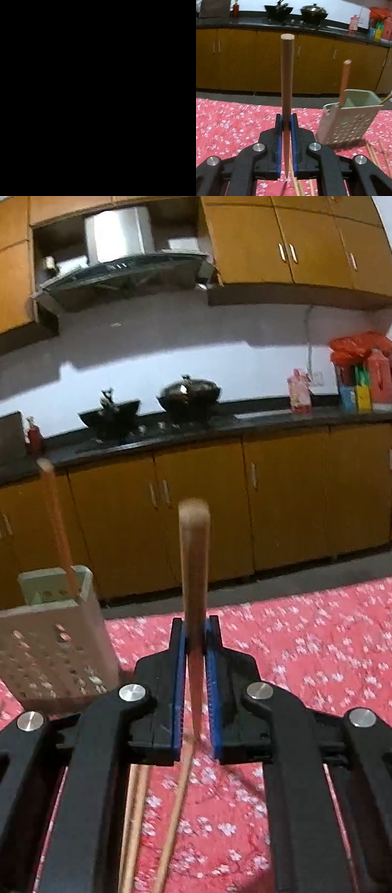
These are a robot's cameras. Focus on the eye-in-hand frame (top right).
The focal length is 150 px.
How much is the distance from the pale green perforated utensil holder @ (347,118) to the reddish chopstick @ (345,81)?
Looks like 11.1 cm.

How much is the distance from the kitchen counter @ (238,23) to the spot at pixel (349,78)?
Looks like 133.4 cm.

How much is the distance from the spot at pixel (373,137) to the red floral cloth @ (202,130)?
Looks like 49.6 cm.

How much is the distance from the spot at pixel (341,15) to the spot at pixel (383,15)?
Looks like 62.5 cm.

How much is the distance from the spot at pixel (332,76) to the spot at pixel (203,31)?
Looks like 142.4 cm.

